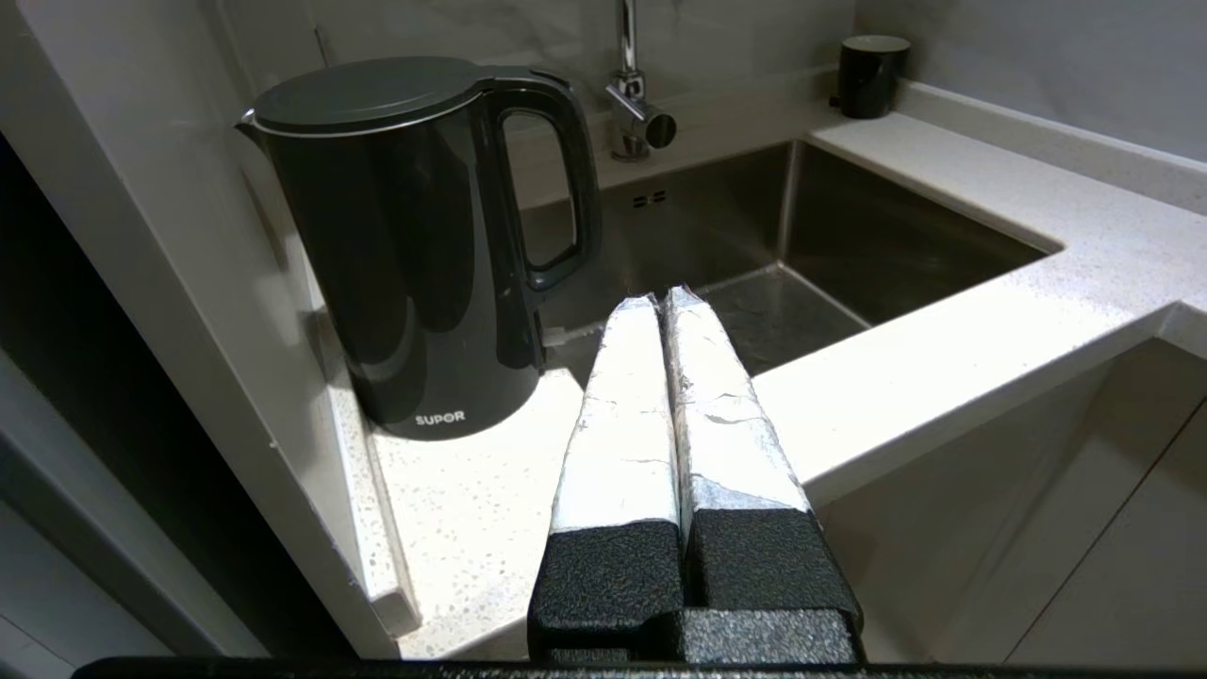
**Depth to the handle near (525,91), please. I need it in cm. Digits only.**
34.3

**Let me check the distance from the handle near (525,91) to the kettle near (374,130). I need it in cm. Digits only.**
9.0

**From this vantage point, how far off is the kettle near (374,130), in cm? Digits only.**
29.8

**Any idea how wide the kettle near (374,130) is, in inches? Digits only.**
7.1

